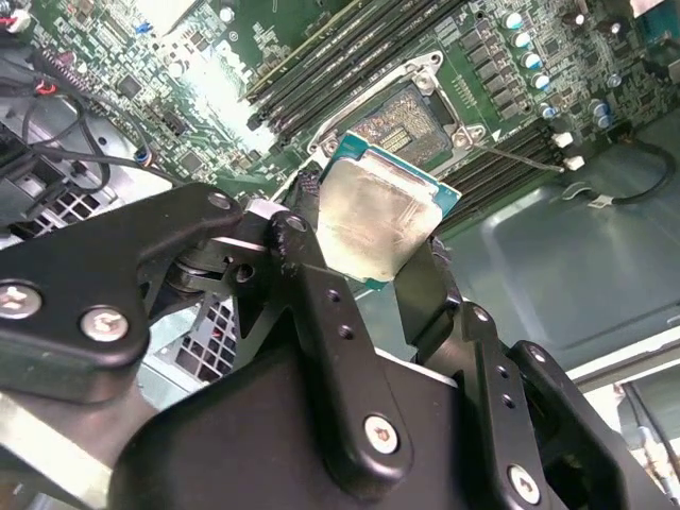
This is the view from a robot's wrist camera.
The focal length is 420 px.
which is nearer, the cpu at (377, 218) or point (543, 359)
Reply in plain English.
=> Point (543, 359) is nearer.
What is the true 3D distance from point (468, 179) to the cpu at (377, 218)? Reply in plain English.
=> Estimated: 17.3 cm.
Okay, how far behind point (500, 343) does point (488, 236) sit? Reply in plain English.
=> Close to 19.0 cm.
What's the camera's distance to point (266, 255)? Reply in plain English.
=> I'd estimate 10.6 cm.
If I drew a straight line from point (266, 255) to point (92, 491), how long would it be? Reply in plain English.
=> Looks like 6.2 cm.
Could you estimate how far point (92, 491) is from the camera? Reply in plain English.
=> I'd estimate 5.4 cm.
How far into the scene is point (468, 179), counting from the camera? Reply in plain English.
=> Its depth is about 29.5 cm.
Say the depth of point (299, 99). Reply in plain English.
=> 26.4 cm, roughly.
